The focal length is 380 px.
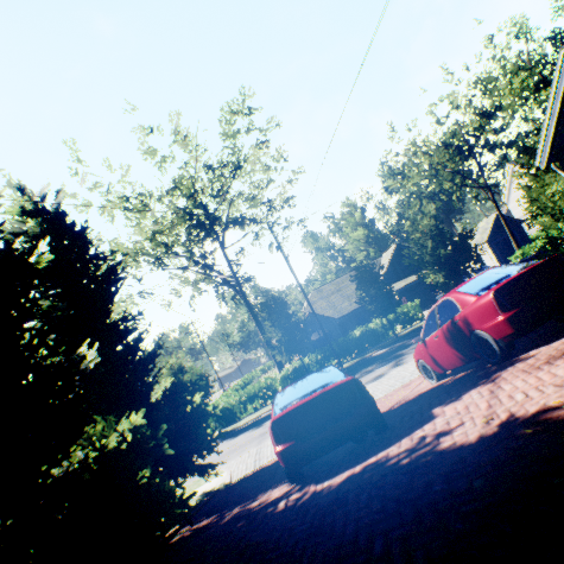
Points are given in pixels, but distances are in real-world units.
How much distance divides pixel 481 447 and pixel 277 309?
2273cm

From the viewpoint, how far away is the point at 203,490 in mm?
14090

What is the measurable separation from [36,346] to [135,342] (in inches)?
195

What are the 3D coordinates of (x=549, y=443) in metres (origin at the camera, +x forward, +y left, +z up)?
(2.95, -2.20, -1.33)

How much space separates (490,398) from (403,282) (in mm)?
35464

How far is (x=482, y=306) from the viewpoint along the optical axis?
20.3ft

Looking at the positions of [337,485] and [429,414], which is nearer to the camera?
[337,485]

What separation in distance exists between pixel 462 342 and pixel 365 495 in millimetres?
4120

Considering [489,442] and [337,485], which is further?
[337,485]

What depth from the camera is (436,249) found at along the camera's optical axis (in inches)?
703

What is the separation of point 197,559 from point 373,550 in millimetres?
3600

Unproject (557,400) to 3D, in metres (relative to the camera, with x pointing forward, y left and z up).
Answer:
(3.52, -2.71, -1.17)

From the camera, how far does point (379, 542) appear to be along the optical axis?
3055 millimetres

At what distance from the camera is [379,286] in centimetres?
2684

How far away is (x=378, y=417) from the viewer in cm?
607

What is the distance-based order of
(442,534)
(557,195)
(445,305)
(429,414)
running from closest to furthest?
(442,534) < (429,414) < (445,305) < (557,195)

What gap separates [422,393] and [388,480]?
190 inches

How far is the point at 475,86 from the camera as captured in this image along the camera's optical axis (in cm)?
4180

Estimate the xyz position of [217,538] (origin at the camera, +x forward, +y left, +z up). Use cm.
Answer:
(592, 97, -396)

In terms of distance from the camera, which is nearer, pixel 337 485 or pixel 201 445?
pixel 337 485

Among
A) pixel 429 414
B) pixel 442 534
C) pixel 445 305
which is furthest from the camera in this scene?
pixel 445 305

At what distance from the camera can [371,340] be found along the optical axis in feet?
98.3

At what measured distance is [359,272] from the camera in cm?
2870
